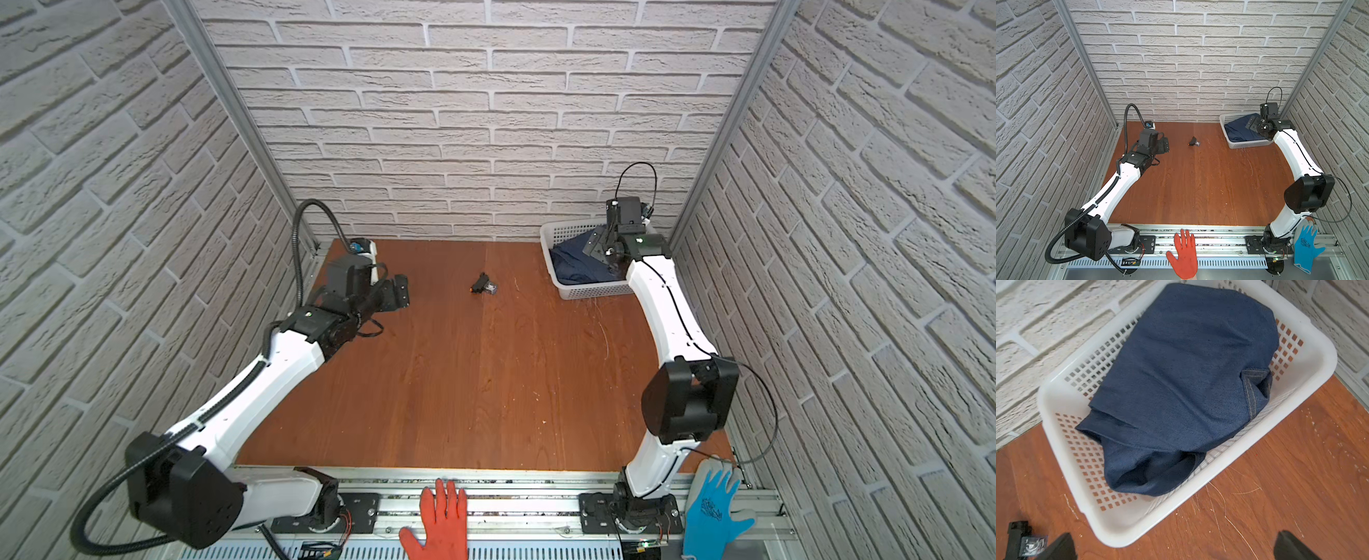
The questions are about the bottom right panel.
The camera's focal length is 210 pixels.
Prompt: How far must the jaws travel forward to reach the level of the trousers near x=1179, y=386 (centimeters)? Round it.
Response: 22

